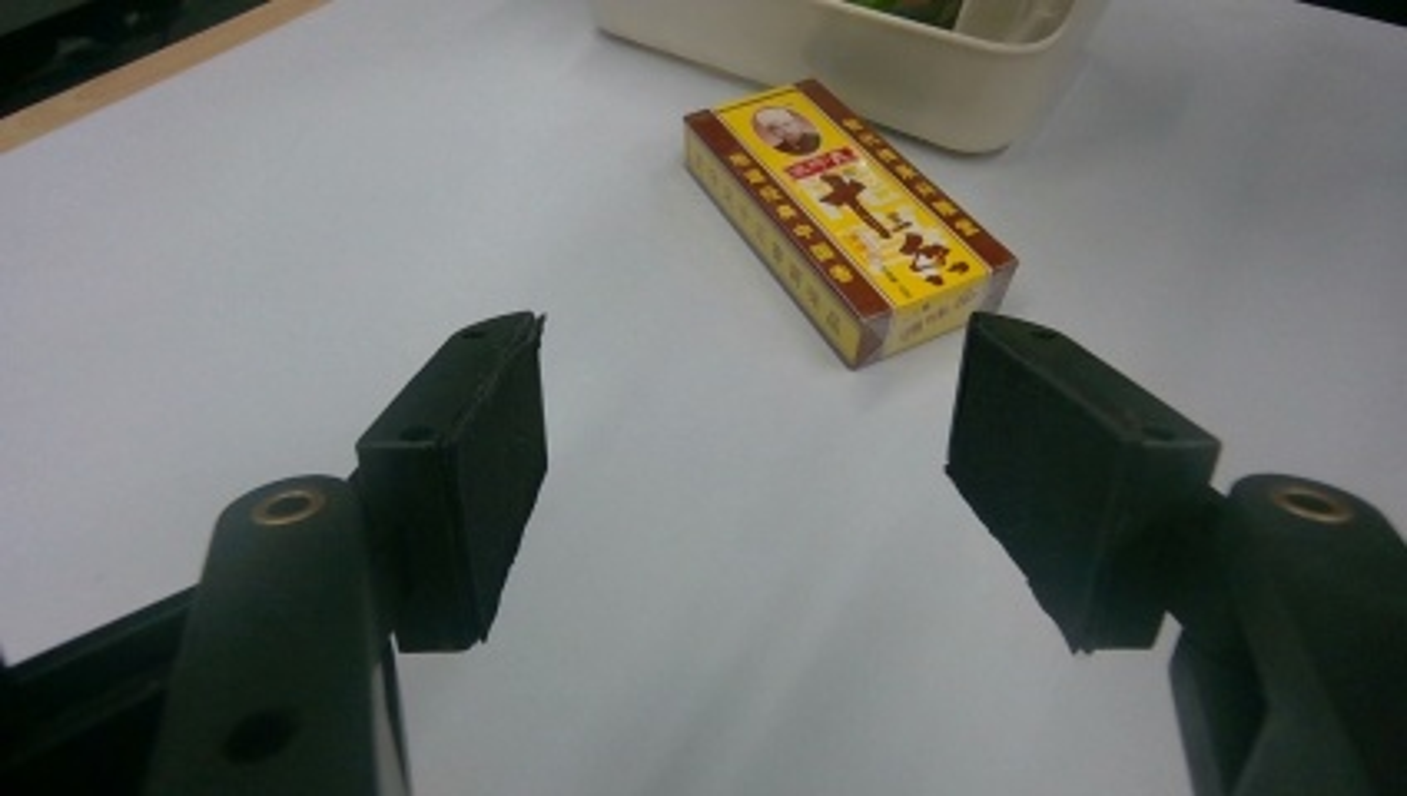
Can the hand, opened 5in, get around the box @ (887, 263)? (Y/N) Y
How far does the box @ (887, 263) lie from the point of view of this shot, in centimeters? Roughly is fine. 22
